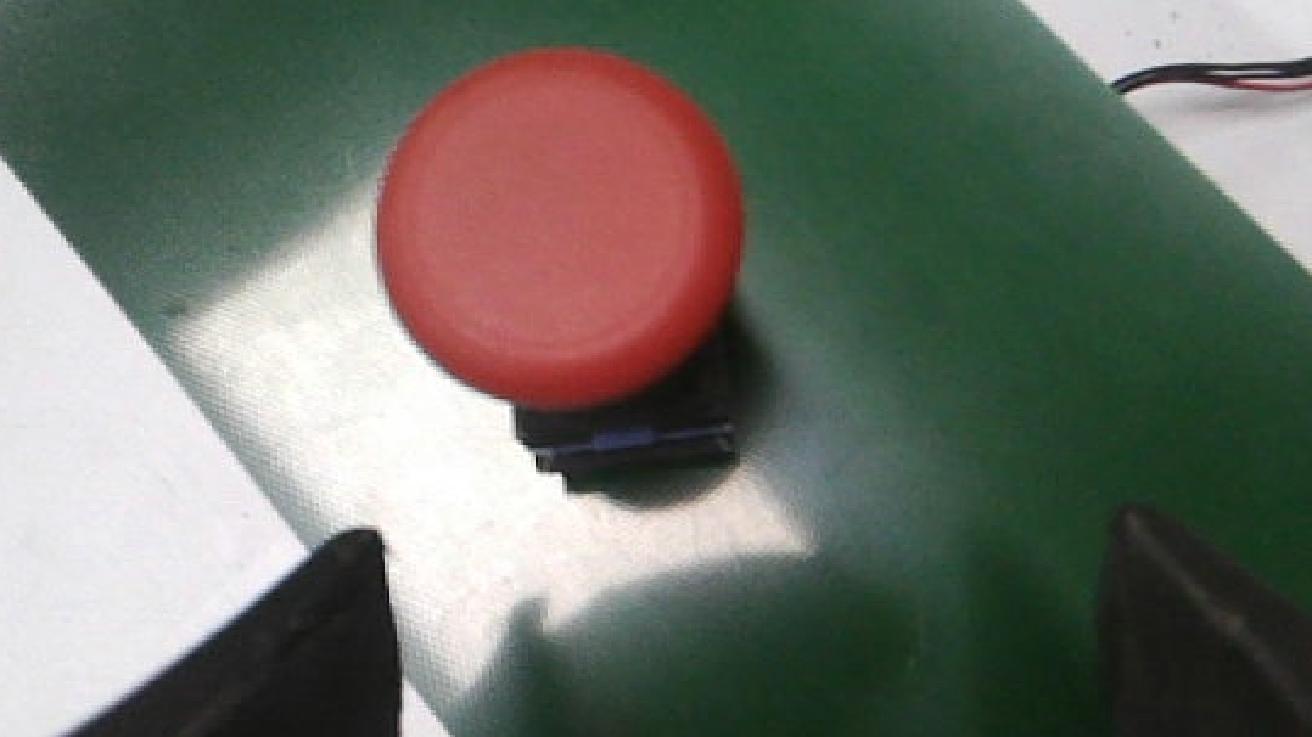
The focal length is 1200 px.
1. Please work out how wide the red button near <561, 200> is. Use centimetres.
about 3.7 centimeters
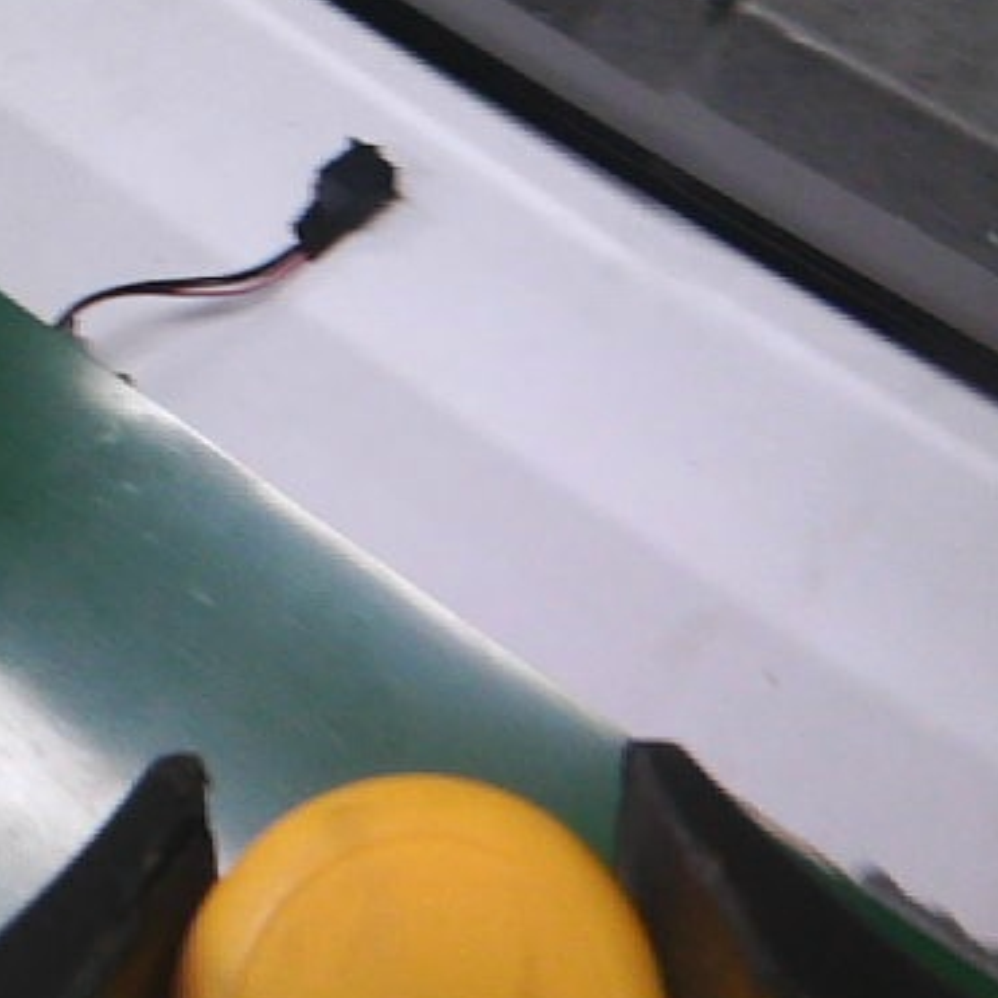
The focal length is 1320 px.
2. Please work out how wide the black plug near <353, 184> is. Use centimetres.
about 2.1 centimeters
